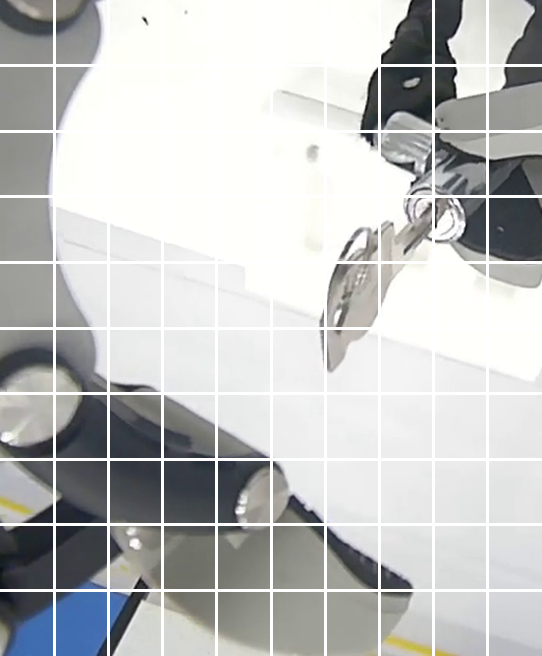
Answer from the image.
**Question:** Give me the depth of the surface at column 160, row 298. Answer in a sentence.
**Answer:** Measured from the camera, the surface at column 160, row 298 is 172.9 centimeters away.

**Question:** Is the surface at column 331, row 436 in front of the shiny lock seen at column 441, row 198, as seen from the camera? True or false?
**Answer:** false

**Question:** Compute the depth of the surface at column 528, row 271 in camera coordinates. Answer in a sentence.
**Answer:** The estimated depth of the surface at column 528, row 271 from the camera is 16.1 centimeters.

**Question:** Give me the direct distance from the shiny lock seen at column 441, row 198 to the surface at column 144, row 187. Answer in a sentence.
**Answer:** In the real scene, the shiny lock seen at column 441, row 198 and the surface at column 144, row 187 are separated by 51.0 centimeters, point to point.

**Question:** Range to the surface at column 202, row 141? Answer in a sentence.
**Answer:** The surface at column 202, row 141 sits 54.4 centimeters from the camera.

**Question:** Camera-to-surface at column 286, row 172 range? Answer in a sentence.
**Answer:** Measured from the camera, the surface at column 286, row 172 is 48.2 centimeters away.

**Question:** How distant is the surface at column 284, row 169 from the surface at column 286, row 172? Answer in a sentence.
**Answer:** From the surface at column 286, row 172 to the surface at column 284, row 169 it is 0.4 centimeters.

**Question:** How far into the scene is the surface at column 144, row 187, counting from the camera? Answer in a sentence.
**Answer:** The distance between the lens and the surface at column 144, row 187 is 61.3 centimeters.

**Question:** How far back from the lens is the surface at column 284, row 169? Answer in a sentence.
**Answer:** Looking through the camera, the surface at column 284, row 169 is about 47.9 centimeters away.

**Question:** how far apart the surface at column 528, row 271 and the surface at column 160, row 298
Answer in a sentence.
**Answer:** The vector from the surface at column 528, row 271 to the surface at column 160, row 298 has a length of 161.7 centimeters.

